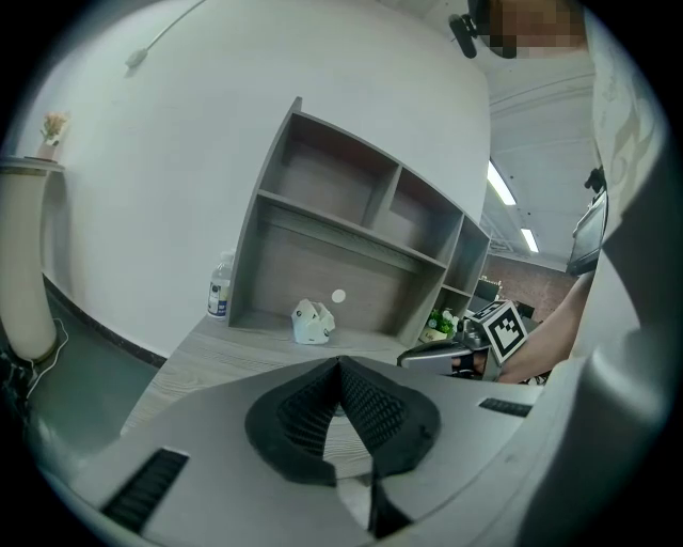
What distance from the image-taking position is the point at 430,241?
62.2 cm

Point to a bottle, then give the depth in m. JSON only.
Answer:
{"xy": [221, 290], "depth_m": 0.343}

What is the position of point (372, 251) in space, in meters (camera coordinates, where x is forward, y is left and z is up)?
(0.559, -0.106, 0.075)

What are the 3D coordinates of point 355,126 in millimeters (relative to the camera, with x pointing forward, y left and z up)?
(443, -45, 508)

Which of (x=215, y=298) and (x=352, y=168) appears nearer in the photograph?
(x=215, y=298)

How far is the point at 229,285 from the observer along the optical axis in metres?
0.34

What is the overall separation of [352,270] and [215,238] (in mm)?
462

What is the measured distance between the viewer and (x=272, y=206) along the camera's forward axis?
0.43 m

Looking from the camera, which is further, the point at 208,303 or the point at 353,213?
the point at 353,213

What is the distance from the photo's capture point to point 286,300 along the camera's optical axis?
1.710 feet

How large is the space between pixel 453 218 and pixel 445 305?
444 millimetres

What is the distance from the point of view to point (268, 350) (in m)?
0.34

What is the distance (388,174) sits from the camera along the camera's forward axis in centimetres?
42.4

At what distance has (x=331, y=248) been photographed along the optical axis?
52.2 centimetres

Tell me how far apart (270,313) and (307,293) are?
0.474 ft

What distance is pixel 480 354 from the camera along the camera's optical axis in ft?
0.55

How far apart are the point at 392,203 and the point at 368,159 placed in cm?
18.6

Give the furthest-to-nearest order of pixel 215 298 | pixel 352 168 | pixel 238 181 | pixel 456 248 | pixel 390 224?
pixel 456 248 → pixel 390 224 → pixel 352 168 → pixel 238 181 → pixel 215 298
